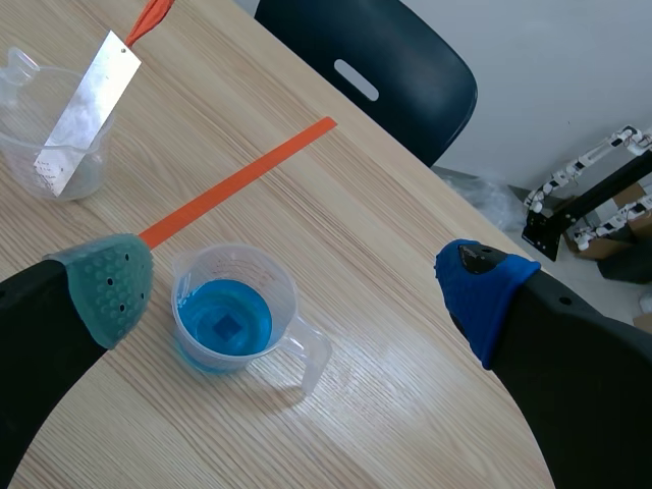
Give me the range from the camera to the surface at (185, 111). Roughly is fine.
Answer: The distance between the lens and the surface at (185, 111) is 0.48 meters.
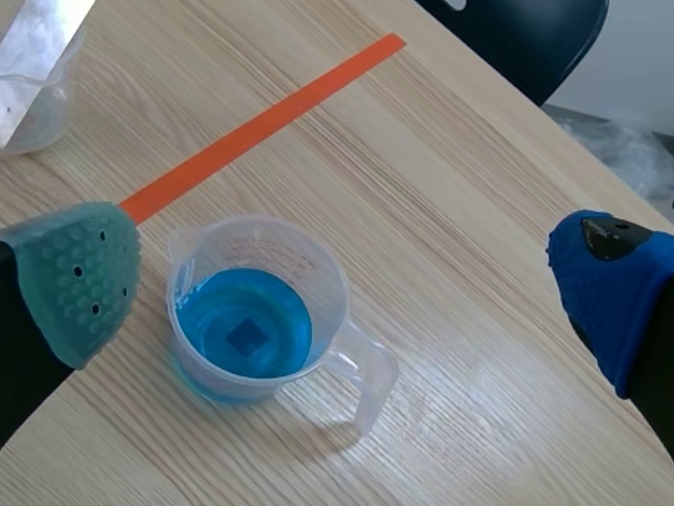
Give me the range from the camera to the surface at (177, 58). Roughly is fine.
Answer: The distance between the lens and the surface at (177, 58) is 0.47 meters.
